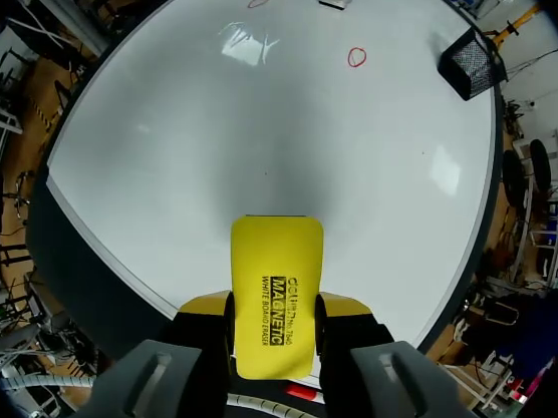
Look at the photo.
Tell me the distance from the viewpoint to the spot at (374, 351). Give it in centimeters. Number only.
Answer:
5.7
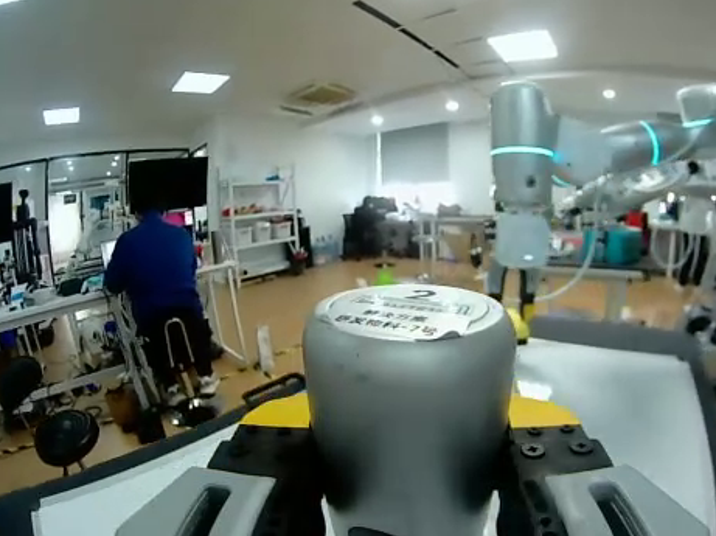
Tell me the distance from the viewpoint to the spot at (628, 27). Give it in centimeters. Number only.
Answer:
149.3
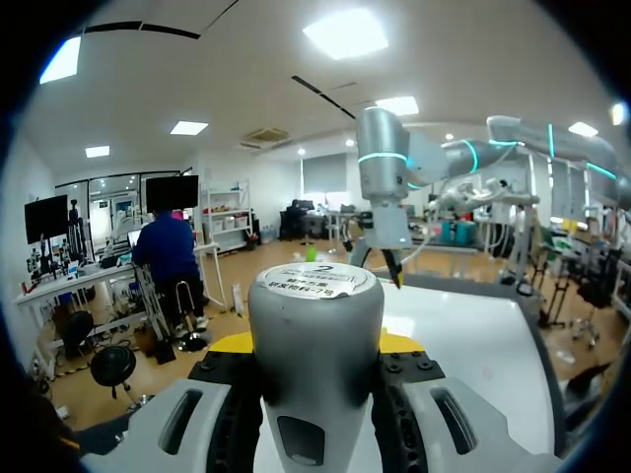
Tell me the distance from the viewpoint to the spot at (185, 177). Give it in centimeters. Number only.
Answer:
179.7
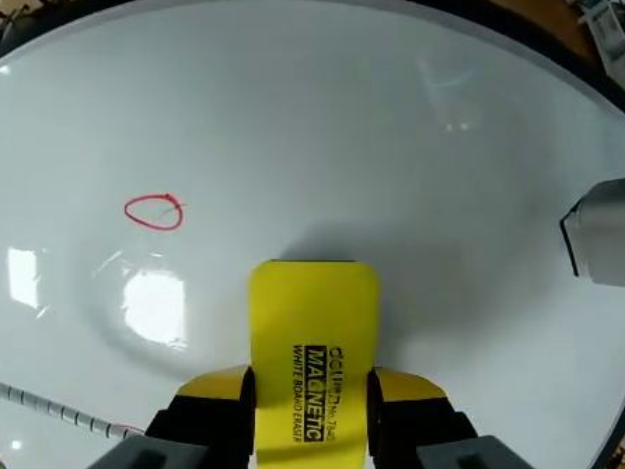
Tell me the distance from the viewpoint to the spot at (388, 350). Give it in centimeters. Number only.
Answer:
14.7
